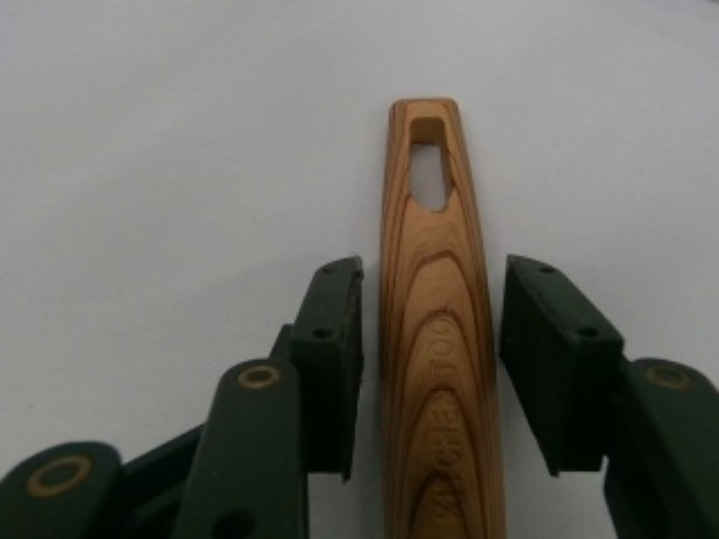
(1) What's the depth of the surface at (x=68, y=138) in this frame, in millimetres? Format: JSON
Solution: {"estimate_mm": 123}
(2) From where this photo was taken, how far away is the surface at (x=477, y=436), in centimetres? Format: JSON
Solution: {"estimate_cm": 8.2}
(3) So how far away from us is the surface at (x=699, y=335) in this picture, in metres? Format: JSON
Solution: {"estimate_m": 0.106}
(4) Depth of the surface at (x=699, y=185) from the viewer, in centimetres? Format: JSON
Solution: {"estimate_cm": 11.2}
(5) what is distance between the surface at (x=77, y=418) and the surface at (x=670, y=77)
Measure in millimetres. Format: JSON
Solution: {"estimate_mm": 162}
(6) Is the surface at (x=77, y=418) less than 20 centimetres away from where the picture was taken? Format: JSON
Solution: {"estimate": true}
